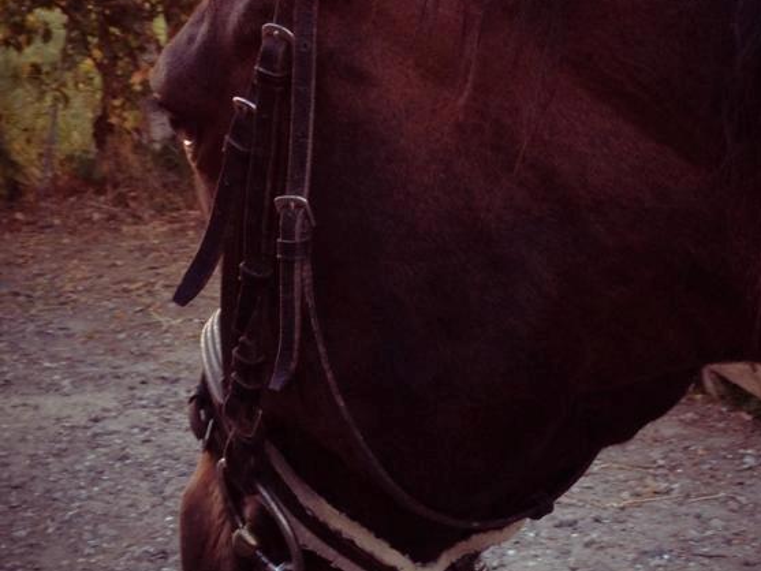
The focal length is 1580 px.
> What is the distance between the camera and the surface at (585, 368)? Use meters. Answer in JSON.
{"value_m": 0.976}
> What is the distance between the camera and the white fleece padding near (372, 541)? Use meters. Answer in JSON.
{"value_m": 1.084}
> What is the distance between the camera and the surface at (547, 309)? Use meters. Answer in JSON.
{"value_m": 0.952}
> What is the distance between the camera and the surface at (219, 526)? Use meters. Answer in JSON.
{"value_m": 1.162}
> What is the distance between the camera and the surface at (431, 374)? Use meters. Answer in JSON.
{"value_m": 0.986}
